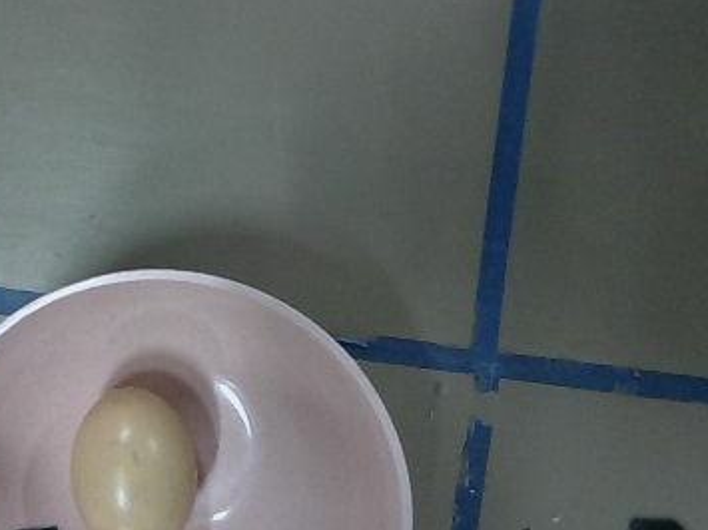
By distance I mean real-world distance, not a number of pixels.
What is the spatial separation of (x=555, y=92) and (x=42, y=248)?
0.193m

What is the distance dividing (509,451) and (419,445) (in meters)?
0.033

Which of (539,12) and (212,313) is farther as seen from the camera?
(539,12)

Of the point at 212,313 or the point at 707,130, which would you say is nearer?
the point at 212,313

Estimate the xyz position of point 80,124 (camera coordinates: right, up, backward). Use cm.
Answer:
(-9.8, 5.0, -32.2)

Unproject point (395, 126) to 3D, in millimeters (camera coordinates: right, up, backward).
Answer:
(15, 50, -332)

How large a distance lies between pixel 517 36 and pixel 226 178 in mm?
116

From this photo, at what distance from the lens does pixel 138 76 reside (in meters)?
0.322

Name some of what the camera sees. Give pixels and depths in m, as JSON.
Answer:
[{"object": "brown egg", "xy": [136, 477], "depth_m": 0.298}, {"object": "pink bowl", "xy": [312, 397], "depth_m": 0.314}]

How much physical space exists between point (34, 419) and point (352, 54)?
17.0cm

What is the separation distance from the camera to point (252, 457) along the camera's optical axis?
33.6cm

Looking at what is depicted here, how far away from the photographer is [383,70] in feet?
1.081

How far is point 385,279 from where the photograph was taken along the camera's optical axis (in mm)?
339

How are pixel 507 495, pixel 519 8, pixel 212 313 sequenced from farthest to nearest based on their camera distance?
pixel 507 495 > pixel 519 8 > pixel 212 313

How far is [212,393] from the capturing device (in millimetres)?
332

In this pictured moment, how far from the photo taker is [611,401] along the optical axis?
352mm

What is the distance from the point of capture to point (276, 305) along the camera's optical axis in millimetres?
268

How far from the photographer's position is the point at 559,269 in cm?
34.4
